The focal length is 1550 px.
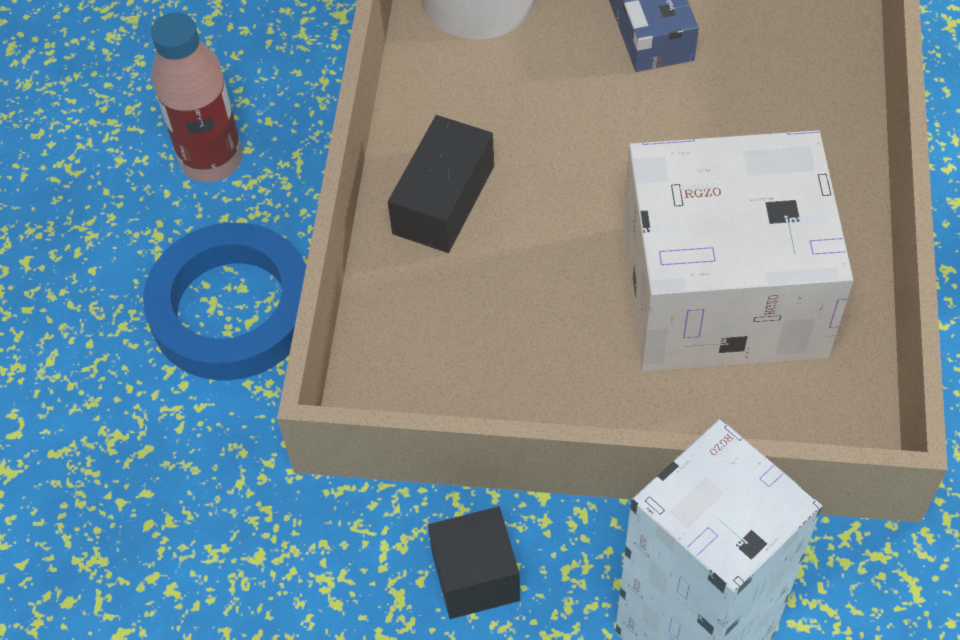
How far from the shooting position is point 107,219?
1116 mm

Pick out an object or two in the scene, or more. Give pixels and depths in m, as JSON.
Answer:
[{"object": "block", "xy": [474, 562], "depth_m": 0.920}]

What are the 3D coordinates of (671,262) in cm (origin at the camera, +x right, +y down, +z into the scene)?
(11.9, -3.6, 96.1)

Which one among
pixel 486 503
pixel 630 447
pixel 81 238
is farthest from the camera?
pixel 81 238

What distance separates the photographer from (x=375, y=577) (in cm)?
96.5

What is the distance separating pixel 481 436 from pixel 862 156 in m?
0.382

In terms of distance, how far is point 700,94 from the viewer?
115.5cm

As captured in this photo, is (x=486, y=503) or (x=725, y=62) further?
(x=725, y=62)

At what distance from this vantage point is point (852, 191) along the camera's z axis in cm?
110.4

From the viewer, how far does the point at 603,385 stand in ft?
3.373

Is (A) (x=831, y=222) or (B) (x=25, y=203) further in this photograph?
(B) (x=25, y=203)

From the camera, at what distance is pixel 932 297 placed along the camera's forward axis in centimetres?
97.1

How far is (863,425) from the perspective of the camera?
1006mm

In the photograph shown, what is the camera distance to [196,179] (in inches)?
44.49

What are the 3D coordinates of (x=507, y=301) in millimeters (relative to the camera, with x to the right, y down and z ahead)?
(19, -13, 1065)

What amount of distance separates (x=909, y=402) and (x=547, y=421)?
231mm

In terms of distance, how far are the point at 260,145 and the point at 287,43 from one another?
10.0 cm

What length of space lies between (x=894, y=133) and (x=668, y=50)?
17.7cm
